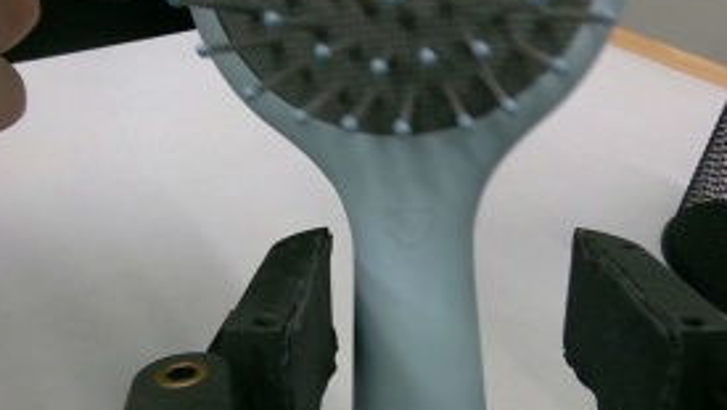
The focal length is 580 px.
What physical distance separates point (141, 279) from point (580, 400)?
0.589 feet

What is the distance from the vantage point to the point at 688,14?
1340 millimetres

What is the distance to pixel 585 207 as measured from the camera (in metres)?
0.285

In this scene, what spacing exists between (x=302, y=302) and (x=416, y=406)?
0.032m

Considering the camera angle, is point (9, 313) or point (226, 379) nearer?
point (226, 379)

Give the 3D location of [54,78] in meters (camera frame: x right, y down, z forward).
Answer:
(-0.204, -0.084, 0.399)

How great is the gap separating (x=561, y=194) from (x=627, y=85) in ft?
0.509

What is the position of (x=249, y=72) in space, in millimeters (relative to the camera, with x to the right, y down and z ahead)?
(-19, -22, 99)

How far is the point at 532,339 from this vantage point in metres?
0.216

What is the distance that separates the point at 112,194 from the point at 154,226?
0.037 meters

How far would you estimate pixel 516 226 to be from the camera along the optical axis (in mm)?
272

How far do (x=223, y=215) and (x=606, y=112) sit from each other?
9.83 inches

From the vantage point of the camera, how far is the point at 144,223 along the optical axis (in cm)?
27.4

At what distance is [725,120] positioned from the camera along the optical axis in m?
0.214

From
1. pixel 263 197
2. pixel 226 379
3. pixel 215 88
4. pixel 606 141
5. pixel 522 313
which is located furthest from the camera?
pixel 215 88

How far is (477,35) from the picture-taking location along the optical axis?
0.091 metres

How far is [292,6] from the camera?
0.095 meters

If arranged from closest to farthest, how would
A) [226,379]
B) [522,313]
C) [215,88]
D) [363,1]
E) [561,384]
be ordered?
[226,379], [363,1], [561,384], [522,313], [215,88]

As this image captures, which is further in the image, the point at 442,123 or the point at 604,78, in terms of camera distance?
the point at 604,78

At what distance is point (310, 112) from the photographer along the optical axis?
0.096 metres

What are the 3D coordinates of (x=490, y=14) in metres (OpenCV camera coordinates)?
(0.020, -0.030, 0.090)

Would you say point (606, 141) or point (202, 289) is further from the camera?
point (606, 141)
